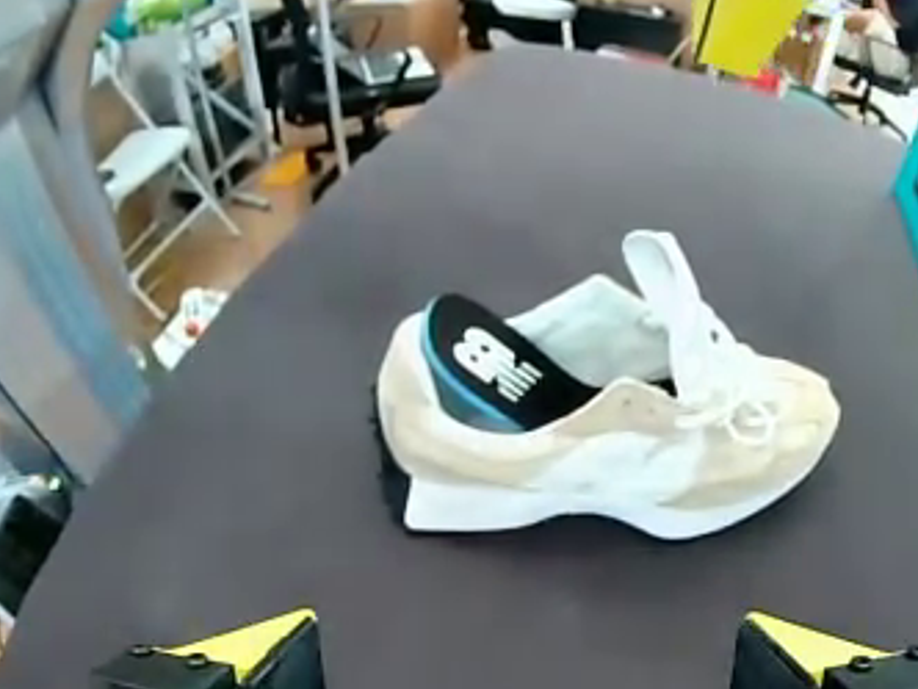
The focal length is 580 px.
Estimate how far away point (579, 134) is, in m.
0.65
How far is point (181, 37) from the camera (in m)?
1.35
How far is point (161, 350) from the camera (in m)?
0.94
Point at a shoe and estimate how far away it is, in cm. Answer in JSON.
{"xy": [604, 410], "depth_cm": 27.0}
